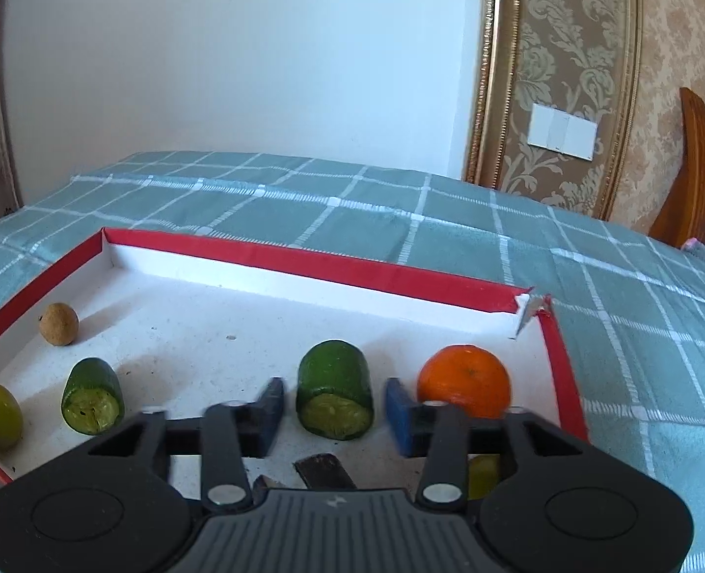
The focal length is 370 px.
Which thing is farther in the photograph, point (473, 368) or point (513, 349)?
point (513, 349)

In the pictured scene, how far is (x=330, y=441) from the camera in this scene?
0.15m

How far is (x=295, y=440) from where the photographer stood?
0.490 ft

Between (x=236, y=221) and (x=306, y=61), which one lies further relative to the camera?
(x=306, y=61)

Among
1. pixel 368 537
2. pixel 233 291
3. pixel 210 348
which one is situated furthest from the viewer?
pixel 233 291

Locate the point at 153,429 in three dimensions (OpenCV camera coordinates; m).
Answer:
(-0.046, 0.033, 0.072)

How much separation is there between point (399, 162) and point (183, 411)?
0.71m

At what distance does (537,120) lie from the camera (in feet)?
2.02

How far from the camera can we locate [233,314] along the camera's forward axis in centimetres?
21.2

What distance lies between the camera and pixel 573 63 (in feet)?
1.78

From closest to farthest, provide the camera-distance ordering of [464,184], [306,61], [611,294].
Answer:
[611,294], [464,184], [306,61]

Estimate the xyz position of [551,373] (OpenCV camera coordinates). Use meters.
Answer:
(0.102, 0.044, 0.164)

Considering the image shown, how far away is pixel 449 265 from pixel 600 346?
0.14 meters

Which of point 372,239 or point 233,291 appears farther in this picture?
point 372,239

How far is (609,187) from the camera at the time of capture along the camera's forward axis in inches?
26.89

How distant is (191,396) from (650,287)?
427 millimetres

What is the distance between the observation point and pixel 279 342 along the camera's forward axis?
0.646 feet

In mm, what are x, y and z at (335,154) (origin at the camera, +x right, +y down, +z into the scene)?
(-34, -279, 744)

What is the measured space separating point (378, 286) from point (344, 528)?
0.17 metres

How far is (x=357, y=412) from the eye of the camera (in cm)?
14.2

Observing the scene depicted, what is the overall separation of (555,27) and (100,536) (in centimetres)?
84.9

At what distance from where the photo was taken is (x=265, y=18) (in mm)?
583

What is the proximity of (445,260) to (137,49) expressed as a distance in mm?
812
